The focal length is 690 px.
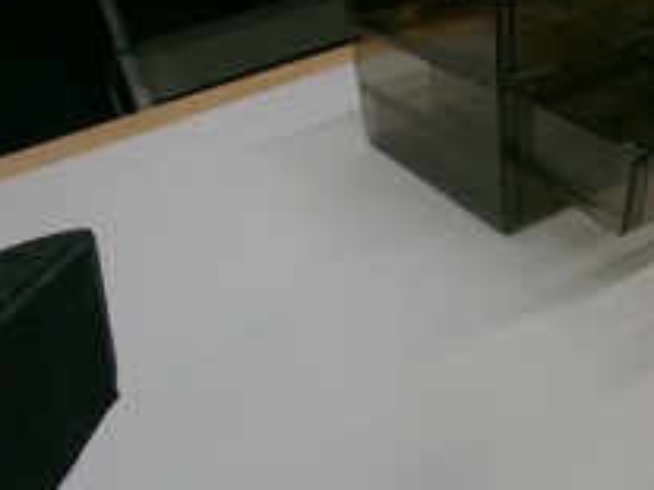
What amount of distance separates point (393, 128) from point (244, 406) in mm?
181

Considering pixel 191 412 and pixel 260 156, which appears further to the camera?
pixel 260 156

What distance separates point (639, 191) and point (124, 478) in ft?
0.655

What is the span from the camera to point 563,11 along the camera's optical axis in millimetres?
266

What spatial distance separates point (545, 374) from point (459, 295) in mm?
57

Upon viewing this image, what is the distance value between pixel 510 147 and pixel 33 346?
240 mm

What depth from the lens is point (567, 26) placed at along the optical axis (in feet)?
0.885

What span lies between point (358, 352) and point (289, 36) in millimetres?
1498

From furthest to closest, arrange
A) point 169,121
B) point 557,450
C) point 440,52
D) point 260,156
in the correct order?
point 169,121, point 260,156, point 440,52, point 557,450

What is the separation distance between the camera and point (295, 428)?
234 millimetres

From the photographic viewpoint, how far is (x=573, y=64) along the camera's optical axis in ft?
0.921

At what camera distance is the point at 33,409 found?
0.247 ft

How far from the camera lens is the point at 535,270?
284mm

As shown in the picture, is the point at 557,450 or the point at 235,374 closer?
the point at 557,450

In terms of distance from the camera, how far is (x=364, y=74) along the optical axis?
37.4 cm

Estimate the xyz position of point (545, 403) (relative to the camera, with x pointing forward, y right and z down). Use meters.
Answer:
(0.222, 0.073, 0.053)

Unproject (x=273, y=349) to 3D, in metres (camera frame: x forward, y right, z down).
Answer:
(0.273, -0.021, 0.042)

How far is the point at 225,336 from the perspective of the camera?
28.5 cm

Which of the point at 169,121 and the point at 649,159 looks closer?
the point at 649,159

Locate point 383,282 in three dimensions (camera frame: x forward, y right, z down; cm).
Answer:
(29.7, 2.5, 1.7)

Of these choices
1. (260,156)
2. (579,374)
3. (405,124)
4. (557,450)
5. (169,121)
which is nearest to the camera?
(557,450)

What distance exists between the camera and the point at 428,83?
32.0 cm

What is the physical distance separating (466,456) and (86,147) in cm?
40.8
